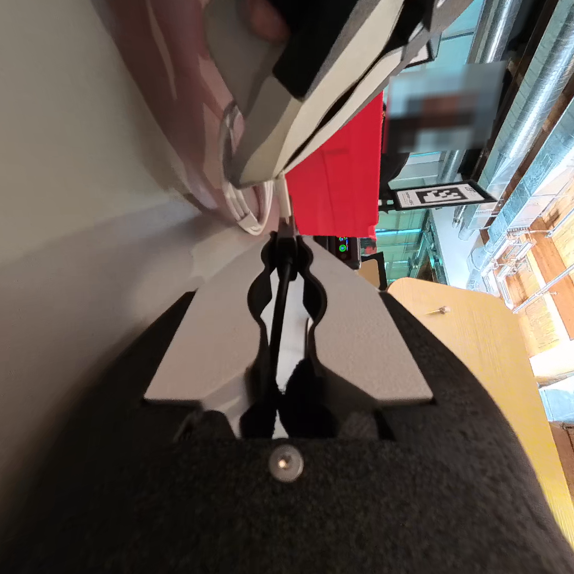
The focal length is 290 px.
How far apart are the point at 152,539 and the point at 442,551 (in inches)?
1.63

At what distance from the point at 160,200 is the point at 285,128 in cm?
5.7

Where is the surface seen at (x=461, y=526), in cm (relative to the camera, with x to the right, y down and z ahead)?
(2.6, 3.5, 4.5)

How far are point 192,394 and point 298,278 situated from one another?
1.072ft

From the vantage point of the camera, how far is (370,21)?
78mm

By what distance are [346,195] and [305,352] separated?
8.49 inches

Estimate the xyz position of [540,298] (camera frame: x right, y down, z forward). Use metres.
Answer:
(3.853, 0.140, 4.306)

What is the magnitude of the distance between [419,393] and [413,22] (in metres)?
0.132

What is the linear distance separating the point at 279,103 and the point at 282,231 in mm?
50

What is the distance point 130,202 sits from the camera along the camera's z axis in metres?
0.099

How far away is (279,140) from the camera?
10.5cm

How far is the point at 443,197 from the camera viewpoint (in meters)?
1.007

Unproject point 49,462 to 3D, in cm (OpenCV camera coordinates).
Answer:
(-5.7, 4.2, 7.3)

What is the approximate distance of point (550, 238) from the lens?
3.908 meters

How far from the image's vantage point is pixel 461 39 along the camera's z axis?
13.738 ft

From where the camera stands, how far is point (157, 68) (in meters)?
0.113

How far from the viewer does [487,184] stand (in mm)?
4082

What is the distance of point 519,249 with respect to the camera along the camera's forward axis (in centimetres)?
392.9
